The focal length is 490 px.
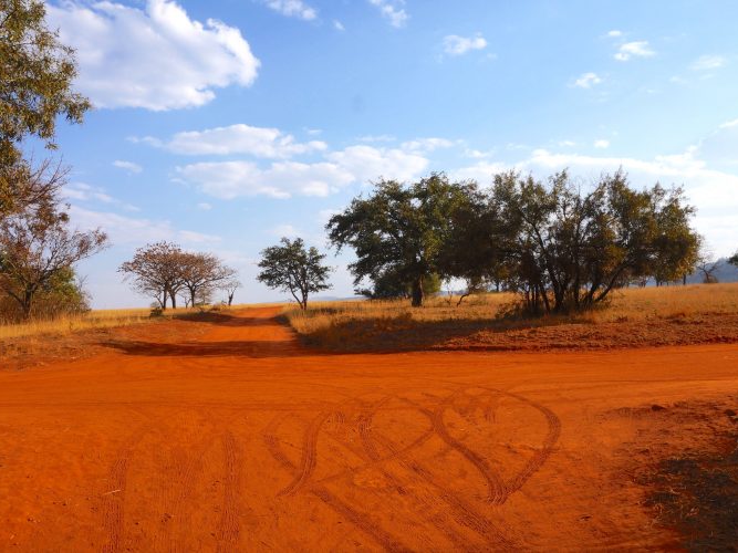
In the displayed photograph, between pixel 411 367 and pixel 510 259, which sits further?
pixel 510 259

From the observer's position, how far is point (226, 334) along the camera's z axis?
2695 cm

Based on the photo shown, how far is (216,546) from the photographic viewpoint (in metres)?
4.53

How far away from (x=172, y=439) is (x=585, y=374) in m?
8.13

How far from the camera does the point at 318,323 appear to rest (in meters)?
25.0

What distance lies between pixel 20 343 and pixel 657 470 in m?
19.0

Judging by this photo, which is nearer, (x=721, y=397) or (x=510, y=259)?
(x=721, y=397)

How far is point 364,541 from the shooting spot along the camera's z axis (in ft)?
14.6

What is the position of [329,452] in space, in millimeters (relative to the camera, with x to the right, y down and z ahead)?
(-507, 2292, 6453)

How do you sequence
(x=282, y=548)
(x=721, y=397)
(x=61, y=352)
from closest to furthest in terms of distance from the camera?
(x=282, y=548)
(x=721, y=397)
(x=61, y=352)

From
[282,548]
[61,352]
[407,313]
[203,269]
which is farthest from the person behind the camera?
[203,269]

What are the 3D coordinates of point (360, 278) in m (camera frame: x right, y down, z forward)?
(-0.63, 0.13, 38.77)

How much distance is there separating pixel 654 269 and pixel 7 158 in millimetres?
21388

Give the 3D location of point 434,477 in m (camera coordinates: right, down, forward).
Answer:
(0.76, 2.31, 5.63)

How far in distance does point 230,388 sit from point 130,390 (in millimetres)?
2143

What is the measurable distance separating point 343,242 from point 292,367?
2744 cm

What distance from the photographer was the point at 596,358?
12.4m

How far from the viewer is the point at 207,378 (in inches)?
485

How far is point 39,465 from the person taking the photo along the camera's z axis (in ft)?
20.7

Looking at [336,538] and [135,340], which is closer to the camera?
[336,538]

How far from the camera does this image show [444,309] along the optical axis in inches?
1231

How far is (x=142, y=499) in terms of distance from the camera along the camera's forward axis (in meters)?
5.44

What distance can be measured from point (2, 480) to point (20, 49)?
914 cm
